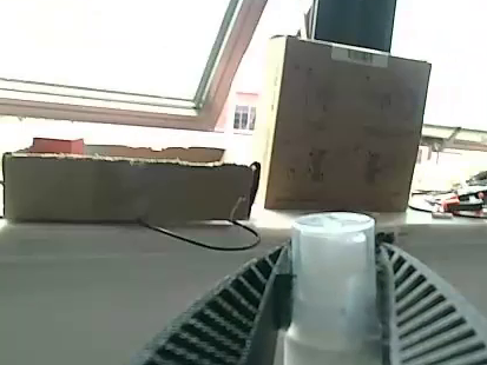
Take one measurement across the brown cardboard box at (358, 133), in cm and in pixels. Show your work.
Physical size ≈ 18.7 cm
Edge pixels: (258, 119), (419, 143)
Size in pixels = √((419 − 258)² + (143 − 119)²) = 163 px
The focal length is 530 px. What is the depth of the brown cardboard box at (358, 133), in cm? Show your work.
Distance = focal length × physical size ÷ size in pixels = 530 × 18.7 ÷ 163 = 60.8 cm
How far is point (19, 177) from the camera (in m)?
0.387
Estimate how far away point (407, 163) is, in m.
0.612
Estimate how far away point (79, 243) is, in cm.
40.7
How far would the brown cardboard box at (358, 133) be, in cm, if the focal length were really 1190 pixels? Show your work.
Distance = focal length × physical size ÷ size in pixels = 1190 × 18.7 ÷ 163 = 136.5 cm
